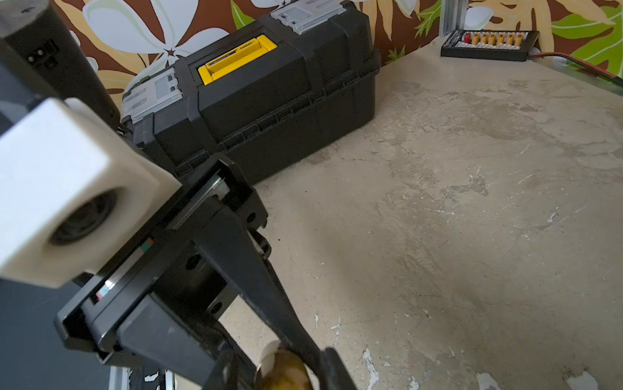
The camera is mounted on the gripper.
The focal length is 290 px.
Question: Is the spot at pixel (589,386) or the spot at pixel (61,273) the nearer one?
Answer: the spot at pixel (61,273)

Question: Depth comparison between the spot at pixel (500,281) and the spot at pixel (384,17): which is farther?
Answer: the spot at pixel (384,17)

Question: Report the point-to-point distance between the spot at pixel (61,273) and the spot at pixel (382,300). Answer in centimetres.
Answer: 34.0cm

Question: Which is the more distant of the spot at pixel (306,276) and the spot at pixel (424,149)?
Answer: the spot at pixel (424,149)

Question: What distance separates the spot at pixel (382,300) from the camera in centimetres?
Answer: 35.9cm

Question: Please estimate how far the spot at pixel (306,276) lies from the spot at pixel (500,281). Answer in centimetres.
Answer: 21.6cm

